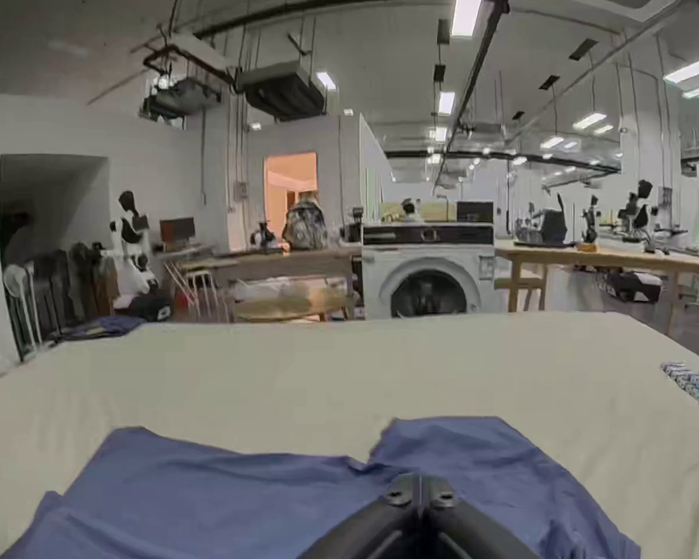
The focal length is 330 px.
What's the camera depth reading for the point at (325, 84) in feet? Answer in a sentence.
The point at (325, 84) appears at a camera distance of 26.3 ft.
Between the point at (655, 406) and the point at (296, 187), which is at greater depth? Answer in a sentence.
Measured from the camera, the farther of the point at (655, 406) and the point at (296, 187) is the point at (296, 187).
Depth-wise, how much farther is the point at (204, 239) than the point at (279, 545) in feet? Answer in a sentence.
With the point at (279, 545) set to zero depth, the point at (204, 239) sits at 19.8 ft.
How far from the camera would you say the point at (573, 68) is in feet? Answer in a sentence.
The point at (573, 68) lies at roughly 20.7 ft from the camera.
